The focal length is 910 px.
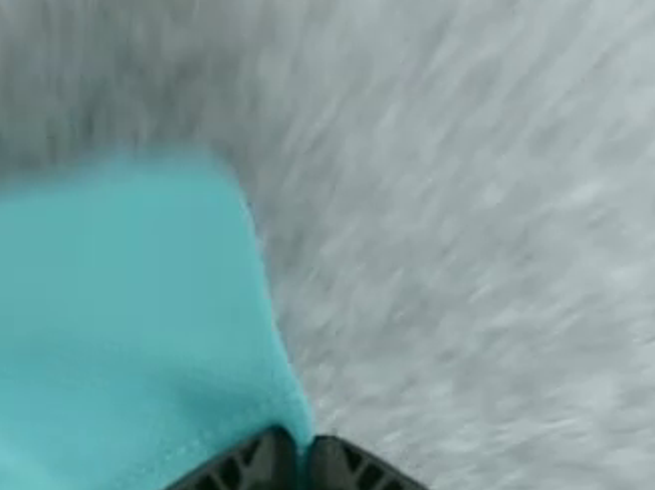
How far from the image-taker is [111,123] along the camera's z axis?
8.80 inches

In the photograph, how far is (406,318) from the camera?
21.0 centimetres

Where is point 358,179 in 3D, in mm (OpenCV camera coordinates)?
(7, -15, 216)

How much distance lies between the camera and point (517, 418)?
8.00 inches

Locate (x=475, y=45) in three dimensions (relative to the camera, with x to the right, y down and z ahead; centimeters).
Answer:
(3.6, -4.8, 22.0)

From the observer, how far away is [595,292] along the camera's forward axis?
8.12 inches

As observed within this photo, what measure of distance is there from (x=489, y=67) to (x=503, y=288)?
0.175ft

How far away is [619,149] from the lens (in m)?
0.212

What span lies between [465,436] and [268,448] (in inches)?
3.60

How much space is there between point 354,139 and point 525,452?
0.273ft

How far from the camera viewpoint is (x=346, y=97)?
0.722ft

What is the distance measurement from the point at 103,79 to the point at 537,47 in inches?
4.11

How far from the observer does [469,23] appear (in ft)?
0.725

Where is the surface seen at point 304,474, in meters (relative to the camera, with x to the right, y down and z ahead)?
(-0.003, 0.033, 0.130)

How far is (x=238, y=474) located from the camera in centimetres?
11.9

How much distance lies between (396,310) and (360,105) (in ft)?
0.164

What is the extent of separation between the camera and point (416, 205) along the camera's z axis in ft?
0.702
